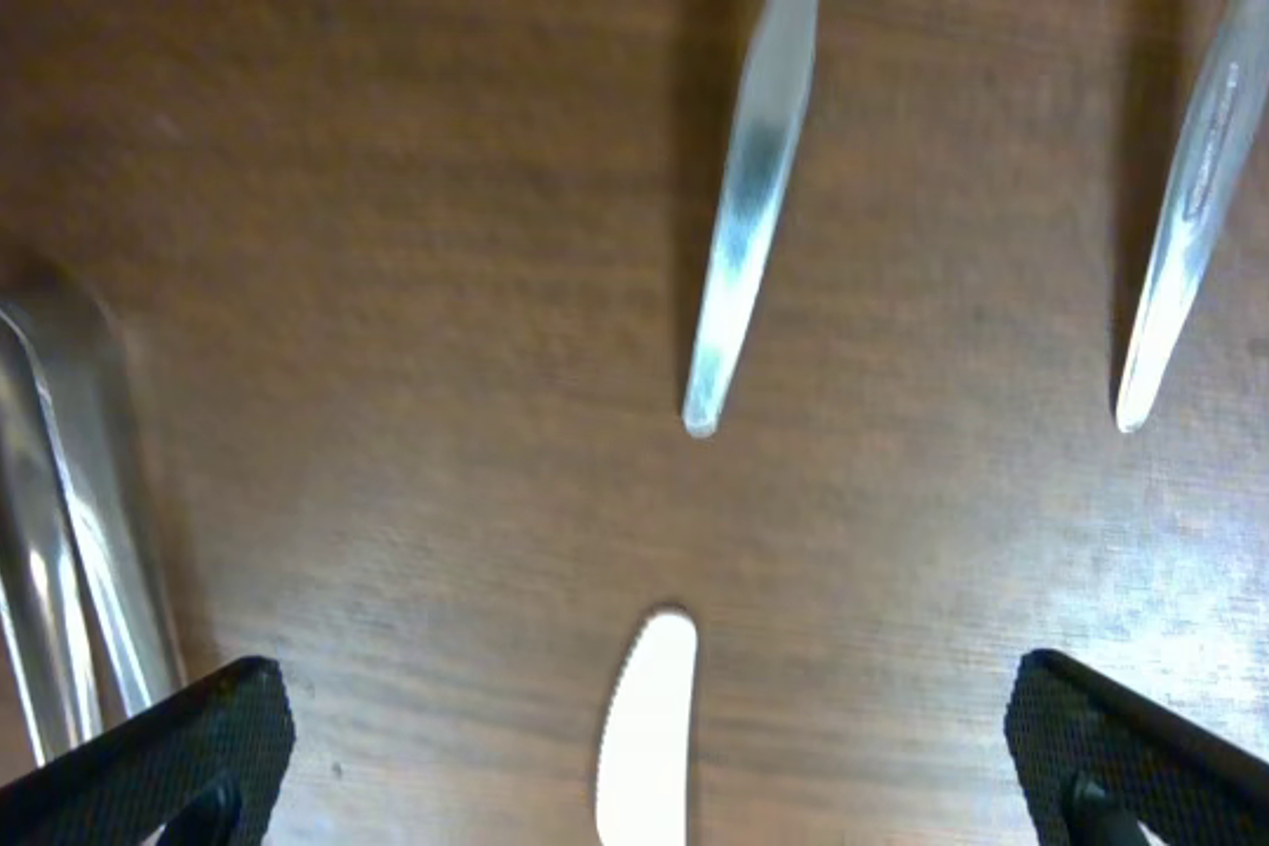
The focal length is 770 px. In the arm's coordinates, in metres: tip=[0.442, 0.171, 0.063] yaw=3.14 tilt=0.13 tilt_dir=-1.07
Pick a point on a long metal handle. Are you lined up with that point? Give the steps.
Long metal handle: pixel (1230, 97)
Going straight down, the gripper lands at: (672, 472)
Error right in the image ≈ 0.095 m
Error up in the image ≈ 0.074 m
Image right, in the arm's axes = (cos(yaw), sin(yaw)) = (cos(3.14), sin(3.14)) = (-1.000, 0.002)
Image up, in the arm's axes = (-sin(yaw), cos(yaw)) = (-0.002, -1.000)
Move = error right × image right + error up × image up = 0.095 × (-1.000, 0.002) + 0.074 × (-0.002, -1.000) = (-0.095, -0.074) m
Goal = tip + move = (0.442, 0.171) + (-0.095, -0.074) = (0.347, 0.097) m
Distance to move = √((-0.095)² + (-0.074)²) = 0.120 m
Lined up (within 0.02 m)? 0.120 ≥ 0.02, so no
